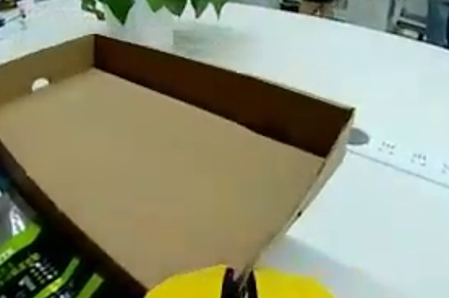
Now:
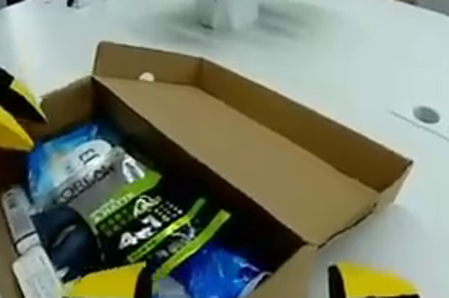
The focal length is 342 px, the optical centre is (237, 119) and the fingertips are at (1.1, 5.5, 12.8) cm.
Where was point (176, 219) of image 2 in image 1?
[51, 282]
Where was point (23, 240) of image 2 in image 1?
out of view
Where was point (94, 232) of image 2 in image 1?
out of view
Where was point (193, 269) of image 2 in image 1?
out of view
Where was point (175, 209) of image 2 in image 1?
[51, 270]
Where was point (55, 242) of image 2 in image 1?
out of view
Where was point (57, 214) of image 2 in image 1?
out of view
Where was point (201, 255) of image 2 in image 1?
out of view
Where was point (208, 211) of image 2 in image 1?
[82, 274]
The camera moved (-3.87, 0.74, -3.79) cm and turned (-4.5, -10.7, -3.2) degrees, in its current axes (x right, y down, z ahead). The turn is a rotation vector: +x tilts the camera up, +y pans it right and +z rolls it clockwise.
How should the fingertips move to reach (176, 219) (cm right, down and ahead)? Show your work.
Match in image 1: (51, 282)
Lens distortion: too large to triangulate
Estimated depth ≈ 22.2 cm
Right of the camera ≈ -4.2 cm
Down from the camera ≈ 6.8 cm
Offset = (right, down, depth) - fingertips = (-4.2, 6.8, 22.2) - (1.1, 5.5, 12.8) = (-5.3, 1.3, 9.4) cm
Between the fingers? no
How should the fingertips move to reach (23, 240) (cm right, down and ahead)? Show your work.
Match in image 1: out of view, so can't triangulate
Estimated depth ≈ 23.3 cm
Right of the camera ≈ -18.0 cm
Down from the camera ≈ 10.2 cm
Offset = (right, down, depth) - fingertips = (-18.0, 10.2, 23.3) - (1.1, 5.5, 12.8) = (-19.1, 4.7, 10.5) cm
Between the fingers? no
